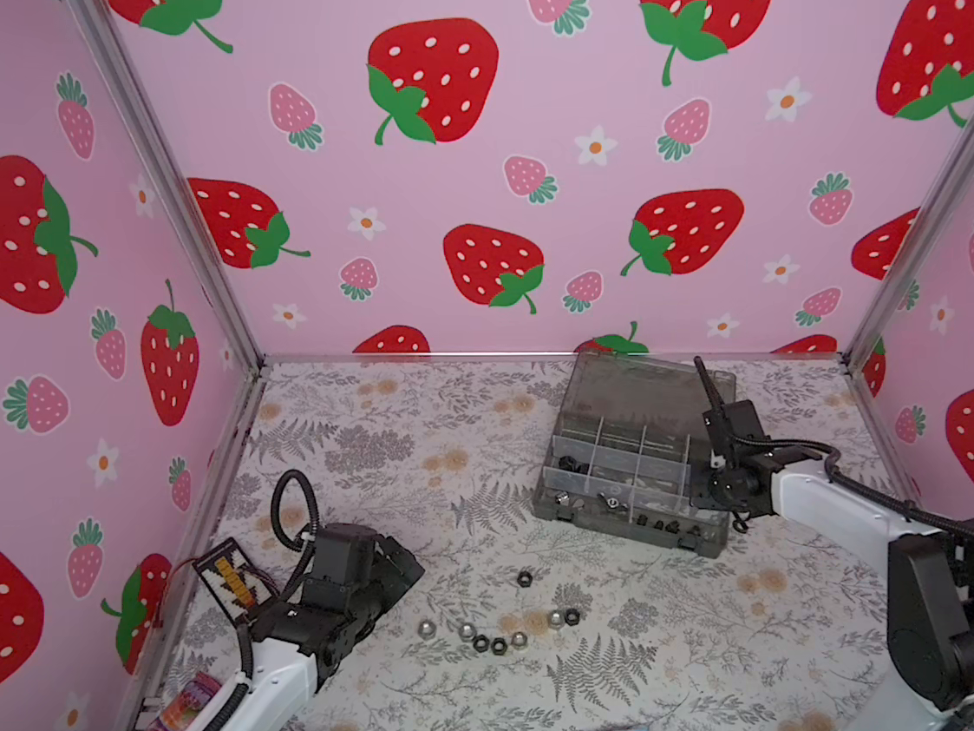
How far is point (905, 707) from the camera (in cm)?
55.4
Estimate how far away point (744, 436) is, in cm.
76.2
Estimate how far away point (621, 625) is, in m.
0.902
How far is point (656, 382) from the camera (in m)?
1.205
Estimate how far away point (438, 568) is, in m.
0.960
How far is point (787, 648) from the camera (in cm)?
88.6
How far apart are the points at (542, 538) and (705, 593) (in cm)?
25.5
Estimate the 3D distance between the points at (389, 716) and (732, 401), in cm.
76.7
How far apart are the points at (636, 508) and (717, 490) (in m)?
0.168
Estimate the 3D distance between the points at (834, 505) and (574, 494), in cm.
48.2
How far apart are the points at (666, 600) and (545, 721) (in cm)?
24.5
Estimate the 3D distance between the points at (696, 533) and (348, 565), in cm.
54.2
